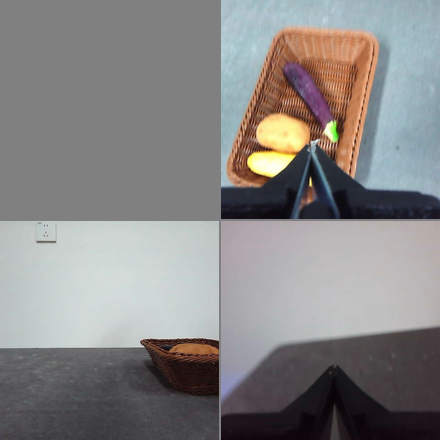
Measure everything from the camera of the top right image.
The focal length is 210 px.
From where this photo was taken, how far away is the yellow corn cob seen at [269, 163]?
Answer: 31.2 cm
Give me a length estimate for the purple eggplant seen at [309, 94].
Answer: 15.8 cm
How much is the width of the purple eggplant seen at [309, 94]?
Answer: 3.2 cm
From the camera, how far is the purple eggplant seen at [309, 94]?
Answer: 35.1 cm
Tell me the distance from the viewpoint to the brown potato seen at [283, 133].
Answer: 31.1 cm
